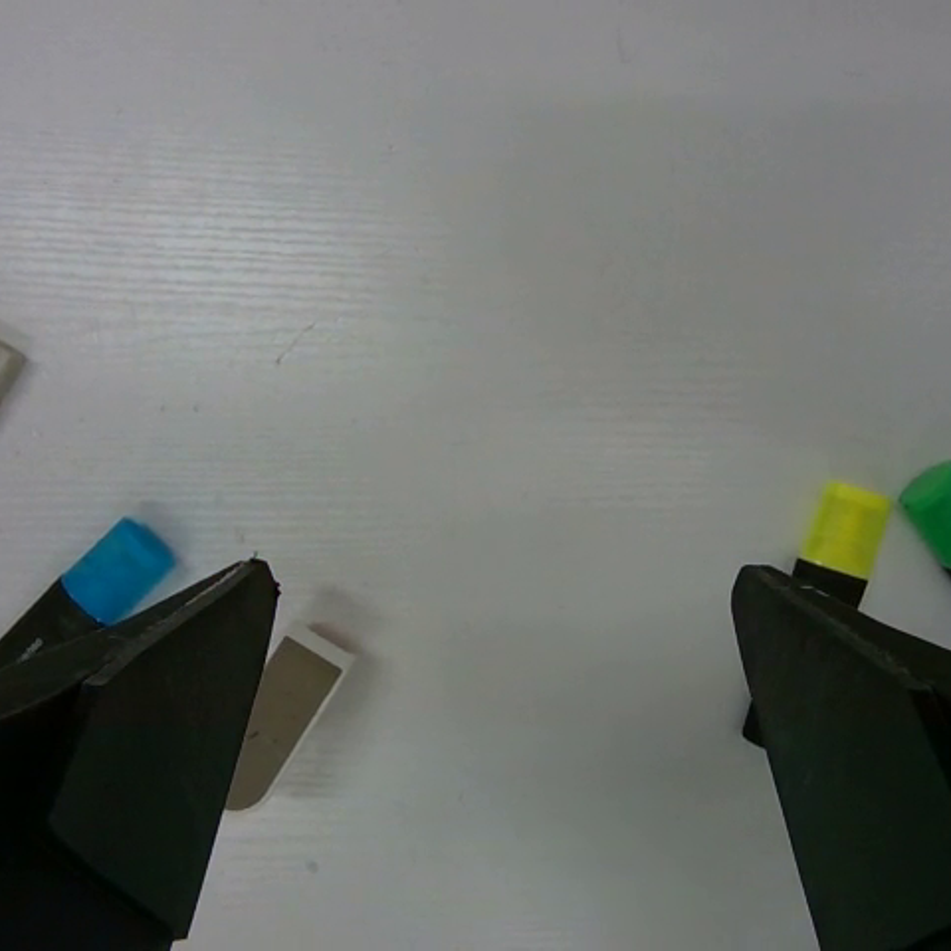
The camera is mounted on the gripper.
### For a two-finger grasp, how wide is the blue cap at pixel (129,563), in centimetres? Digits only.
2.6

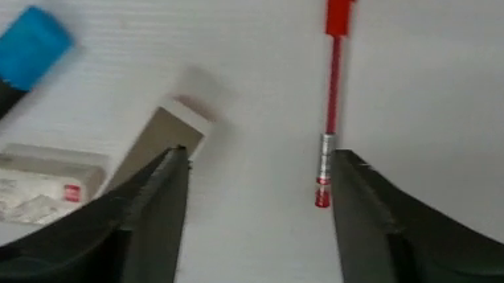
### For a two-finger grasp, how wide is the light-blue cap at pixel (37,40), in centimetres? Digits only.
2.5

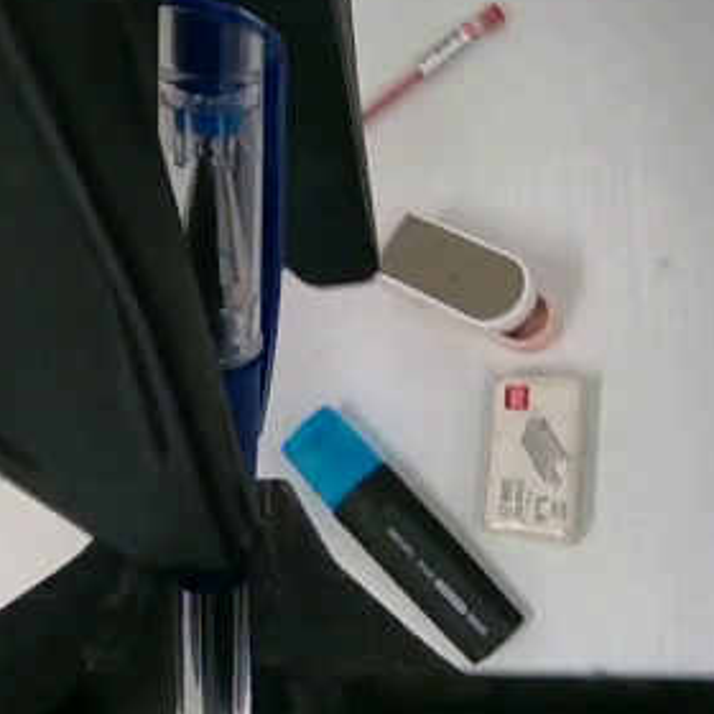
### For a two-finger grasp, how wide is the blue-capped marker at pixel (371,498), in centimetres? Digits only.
2.4

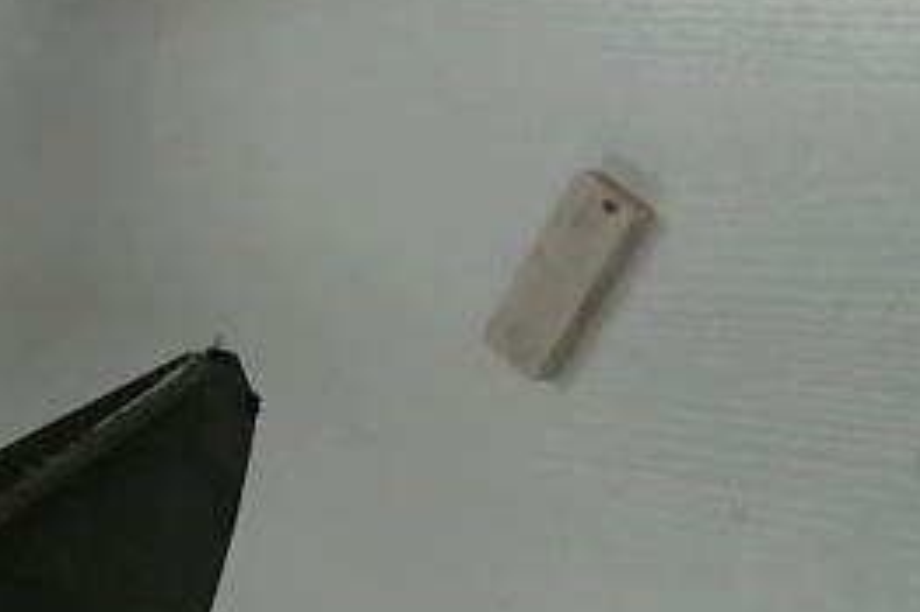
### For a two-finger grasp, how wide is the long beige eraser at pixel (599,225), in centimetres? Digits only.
2.3

